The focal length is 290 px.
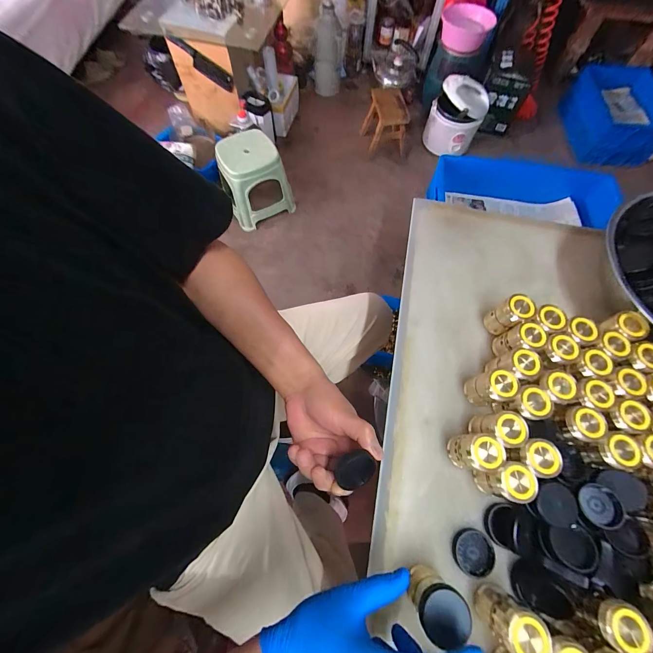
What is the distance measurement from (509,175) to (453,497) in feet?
3.00

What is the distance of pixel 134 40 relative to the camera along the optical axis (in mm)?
1620

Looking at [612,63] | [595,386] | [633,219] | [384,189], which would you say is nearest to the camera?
[595,386]

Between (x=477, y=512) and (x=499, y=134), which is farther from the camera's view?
(x=499, y=134)

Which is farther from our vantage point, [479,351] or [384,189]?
[384,189]

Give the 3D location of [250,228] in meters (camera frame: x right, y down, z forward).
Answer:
(-0.371, -0.478, 1.427)

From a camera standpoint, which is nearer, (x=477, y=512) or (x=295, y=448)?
(x=295, y=448)

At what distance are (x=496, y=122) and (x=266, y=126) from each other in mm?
1282

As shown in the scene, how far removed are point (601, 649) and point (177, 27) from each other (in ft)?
6.64

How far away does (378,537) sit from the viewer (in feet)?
1.11

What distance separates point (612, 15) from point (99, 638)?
9.220 feet

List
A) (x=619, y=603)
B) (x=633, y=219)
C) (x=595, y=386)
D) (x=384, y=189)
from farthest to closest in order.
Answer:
(x=384, y=189)
(x=633, y=219)
(x=595, y=386)
(x=619, y=603)

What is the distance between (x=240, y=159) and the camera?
1.22 meters

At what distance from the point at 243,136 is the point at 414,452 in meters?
1.44

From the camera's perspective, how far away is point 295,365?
14.22 inches

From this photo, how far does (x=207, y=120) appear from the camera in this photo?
152.9 centimetres

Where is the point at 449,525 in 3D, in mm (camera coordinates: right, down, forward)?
(143, 232, 341)

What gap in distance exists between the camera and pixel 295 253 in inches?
55.72

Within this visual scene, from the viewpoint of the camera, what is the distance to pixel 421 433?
382 millimetres

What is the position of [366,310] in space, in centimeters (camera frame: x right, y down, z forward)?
(8.7, -3.6, 64.1)

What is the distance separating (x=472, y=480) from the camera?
36.5 centimetres

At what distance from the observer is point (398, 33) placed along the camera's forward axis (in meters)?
1.62

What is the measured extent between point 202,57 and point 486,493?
1.75 metres
